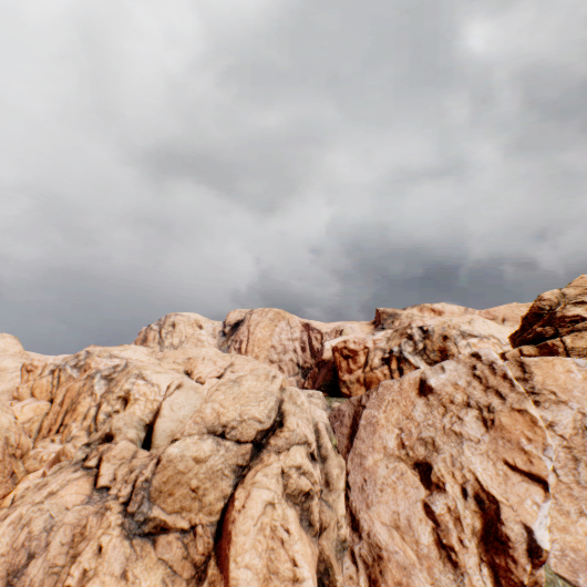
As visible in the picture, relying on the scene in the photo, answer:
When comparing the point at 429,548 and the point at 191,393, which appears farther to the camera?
the point at 191,393

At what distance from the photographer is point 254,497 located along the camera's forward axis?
7998 millimetres

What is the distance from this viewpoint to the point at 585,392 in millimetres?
11021

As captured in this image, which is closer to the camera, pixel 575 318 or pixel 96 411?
pixel 575 318

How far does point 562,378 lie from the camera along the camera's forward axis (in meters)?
11.5

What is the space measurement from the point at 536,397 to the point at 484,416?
342 centimetres

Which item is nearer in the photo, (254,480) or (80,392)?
(254,480)

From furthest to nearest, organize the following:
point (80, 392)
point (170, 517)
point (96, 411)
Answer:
point (80, 392), point (96, 411), point (170, 517)

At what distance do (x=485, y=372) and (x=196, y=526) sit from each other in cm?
874

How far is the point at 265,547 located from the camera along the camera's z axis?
733 cm

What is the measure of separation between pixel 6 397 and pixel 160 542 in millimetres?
73857

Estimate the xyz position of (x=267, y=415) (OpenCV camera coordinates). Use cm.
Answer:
(-68, 327, 951)

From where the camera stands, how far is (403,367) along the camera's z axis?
6103 cm

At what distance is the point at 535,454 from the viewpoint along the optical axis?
8307 mm

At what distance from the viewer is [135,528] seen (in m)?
8.78

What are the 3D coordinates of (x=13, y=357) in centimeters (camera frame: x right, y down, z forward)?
(-5662, 1298, 7343)

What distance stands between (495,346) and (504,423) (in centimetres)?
5771

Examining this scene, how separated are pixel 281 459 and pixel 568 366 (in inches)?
402

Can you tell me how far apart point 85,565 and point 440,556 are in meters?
7.79

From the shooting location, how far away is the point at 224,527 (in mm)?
8196

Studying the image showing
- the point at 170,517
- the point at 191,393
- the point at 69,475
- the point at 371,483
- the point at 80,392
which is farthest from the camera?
the point at 80,392

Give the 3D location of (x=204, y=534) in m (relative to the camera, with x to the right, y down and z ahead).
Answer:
(-2.09, 5.67, 8.49)

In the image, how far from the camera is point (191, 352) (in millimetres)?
80105
